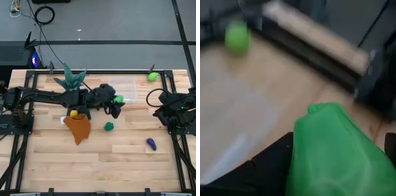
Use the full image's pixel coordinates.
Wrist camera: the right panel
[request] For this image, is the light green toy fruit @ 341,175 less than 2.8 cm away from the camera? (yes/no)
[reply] No
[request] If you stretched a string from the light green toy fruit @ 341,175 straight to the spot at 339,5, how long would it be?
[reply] I get 2845 mm.
